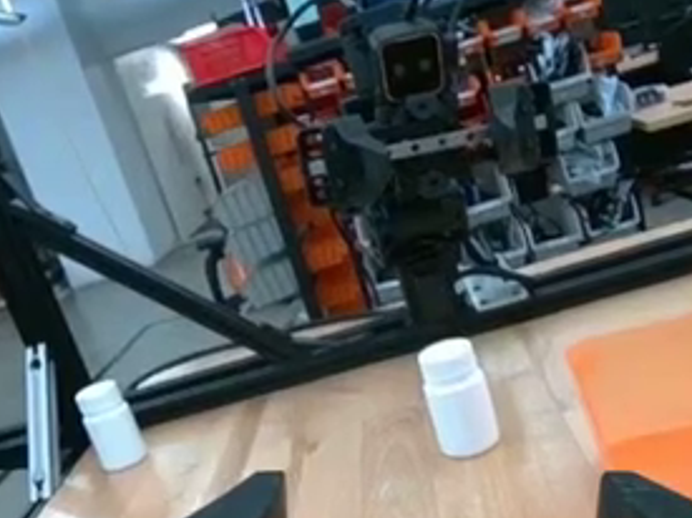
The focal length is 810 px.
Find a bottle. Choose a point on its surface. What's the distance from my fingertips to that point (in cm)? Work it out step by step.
Where the fingertips would meet: pixel (438, 496), depth: about 10.9 cm
Bottle: pixel (454, 380), depth: about 50.8 cm
Ahead = object depth - fingertip depth = 50.8 - 10.9 = 39.9 cm
Right of the fingertips: about 4.8 cm
Down from the fingertips: about -0.5 cm
Distance = sqrt(ahead^2 + right^2 + down^2) = sqrt(39.9^2 + 4.8^2 + (-0.5)^2) = 40.2 cm
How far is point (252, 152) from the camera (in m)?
2.563
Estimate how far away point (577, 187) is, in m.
2.125
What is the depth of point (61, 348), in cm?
74.0
